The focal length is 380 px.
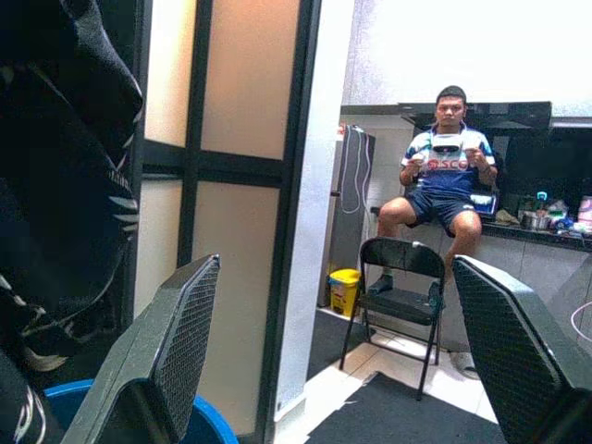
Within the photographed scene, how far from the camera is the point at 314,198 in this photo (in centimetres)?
120.1

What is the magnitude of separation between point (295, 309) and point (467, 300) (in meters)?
1.15

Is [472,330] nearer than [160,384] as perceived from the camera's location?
No

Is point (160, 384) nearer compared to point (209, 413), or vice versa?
point (160, 384)

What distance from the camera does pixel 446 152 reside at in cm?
185.6

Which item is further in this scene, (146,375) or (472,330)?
(472,330)

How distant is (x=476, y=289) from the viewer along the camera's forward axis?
0.310ft

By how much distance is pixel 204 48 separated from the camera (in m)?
0.91

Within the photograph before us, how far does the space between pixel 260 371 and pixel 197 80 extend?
862 mm

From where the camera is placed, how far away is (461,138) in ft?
6.00

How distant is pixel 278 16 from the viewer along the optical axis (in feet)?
3.28

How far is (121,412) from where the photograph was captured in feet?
0.20

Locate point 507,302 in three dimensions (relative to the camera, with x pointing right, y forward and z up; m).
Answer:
(0.045, 0.080, -0.018)

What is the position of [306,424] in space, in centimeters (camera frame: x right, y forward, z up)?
(3.6, 132.0, -73.6)

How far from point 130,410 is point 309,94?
1082mm

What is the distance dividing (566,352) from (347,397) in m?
1.59

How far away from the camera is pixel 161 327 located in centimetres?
7.1

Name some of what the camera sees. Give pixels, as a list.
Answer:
- person [446,177]
